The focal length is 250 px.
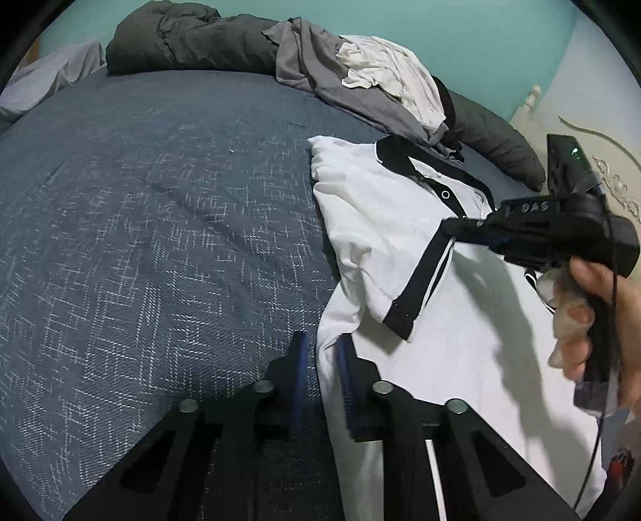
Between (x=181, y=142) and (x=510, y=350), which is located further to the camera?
(x=181, y=142)

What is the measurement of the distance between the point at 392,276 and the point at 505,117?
5.062 ft

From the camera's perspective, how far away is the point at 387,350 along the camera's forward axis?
5.19 inches

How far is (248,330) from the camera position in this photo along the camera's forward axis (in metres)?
0.12

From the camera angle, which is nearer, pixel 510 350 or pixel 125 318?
pixel 125 318

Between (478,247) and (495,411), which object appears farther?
(478,247)

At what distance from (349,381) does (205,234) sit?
119 millimetres

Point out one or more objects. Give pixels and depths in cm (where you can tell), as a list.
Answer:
- white polo shirt (473, 341): 15.8 cm
- blue bedspread (160, 221): 13.5 cm
- dark duvet (192, 40)
- dark pillow (493, 148): 69.3 cm
- black-cuffed sleeve (417, 289)
- carved headboard (601, 168)

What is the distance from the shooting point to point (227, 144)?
21.6 centimetres

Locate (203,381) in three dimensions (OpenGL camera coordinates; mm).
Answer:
(-53, -49, -94)

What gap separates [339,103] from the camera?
422 mm

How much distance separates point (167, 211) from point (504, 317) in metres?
0.30

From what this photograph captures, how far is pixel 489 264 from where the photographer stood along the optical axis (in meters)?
0.24

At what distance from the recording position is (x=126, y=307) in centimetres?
9.6

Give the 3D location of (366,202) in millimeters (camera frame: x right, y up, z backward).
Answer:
(38, 59, -201)

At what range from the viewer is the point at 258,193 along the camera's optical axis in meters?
0.18

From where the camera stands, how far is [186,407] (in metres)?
0.06

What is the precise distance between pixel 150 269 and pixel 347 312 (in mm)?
114
